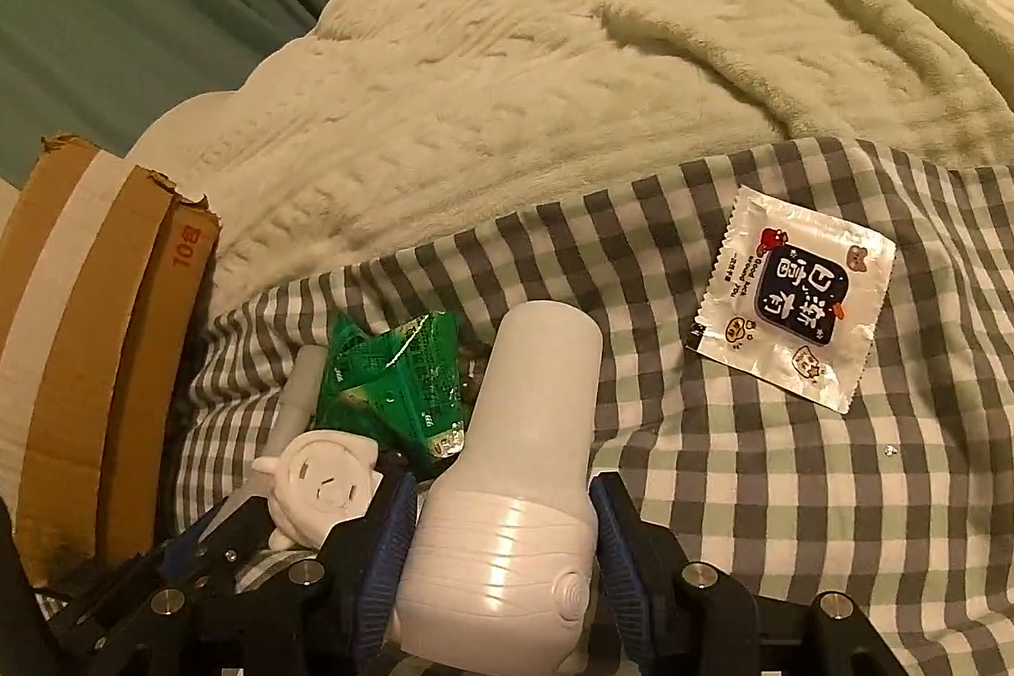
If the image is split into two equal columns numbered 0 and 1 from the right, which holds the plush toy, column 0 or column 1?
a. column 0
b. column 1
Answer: b. column 1
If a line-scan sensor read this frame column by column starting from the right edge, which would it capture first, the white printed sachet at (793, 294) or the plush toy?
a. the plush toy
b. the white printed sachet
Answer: b. the white printed sachet
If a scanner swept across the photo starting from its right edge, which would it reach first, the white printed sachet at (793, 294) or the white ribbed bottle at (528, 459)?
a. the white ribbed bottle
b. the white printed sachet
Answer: b. the white printed sachet
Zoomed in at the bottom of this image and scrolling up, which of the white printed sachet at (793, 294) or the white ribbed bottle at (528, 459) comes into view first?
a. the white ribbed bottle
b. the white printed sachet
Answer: a. the white ribbed bottle
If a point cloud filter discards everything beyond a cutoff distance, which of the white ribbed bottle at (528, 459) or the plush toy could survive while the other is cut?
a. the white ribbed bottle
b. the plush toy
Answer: a. the white ribbed bottle
